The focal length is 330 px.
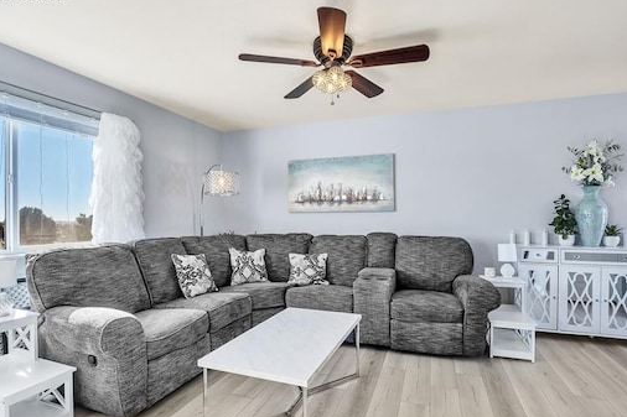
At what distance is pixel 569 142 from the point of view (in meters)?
3.50

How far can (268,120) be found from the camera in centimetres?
426

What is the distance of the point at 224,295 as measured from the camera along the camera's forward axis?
118 inches

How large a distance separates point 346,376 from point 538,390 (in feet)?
4.29

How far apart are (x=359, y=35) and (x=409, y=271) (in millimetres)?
2290

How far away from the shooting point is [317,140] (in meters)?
4.39

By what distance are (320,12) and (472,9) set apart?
0.94 m

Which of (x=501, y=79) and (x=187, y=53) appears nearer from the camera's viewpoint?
(x=187, y=53)

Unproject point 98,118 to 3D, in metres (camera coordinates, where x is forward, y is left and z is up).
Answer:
(3.01, 1.92, 0.80)

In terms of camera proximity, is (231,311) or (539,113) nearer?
(231,311)

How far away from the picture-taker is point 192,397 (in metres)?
2.19

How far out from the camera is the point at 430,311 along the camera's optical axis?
2.83m

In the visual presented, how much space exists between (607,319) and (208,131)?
15.9 ft

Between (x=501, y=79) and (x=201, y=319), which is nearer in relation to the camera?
(x=201, y=319)

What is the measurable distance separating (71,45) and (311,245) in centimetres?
279

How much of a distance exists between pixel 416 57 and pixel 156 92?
247cm

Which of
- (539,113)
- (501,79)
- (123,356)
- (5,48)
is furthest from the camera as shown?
(539,113)

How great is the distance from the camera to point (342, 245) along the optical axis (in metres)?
3.79

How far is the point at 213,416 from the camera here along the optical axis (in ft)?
6.47

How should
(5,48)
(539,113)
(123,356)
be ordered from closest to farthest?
(123,356)
(5,48)
(539,113)

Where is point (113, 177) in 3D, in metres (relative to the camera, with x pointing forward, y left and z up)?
(3.02, 1.80, 0.27)

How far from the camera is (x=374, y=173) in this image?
4124 mm

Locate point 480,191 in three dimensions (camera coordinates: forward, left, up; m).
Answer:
(3.75, -1.87, 0.19)
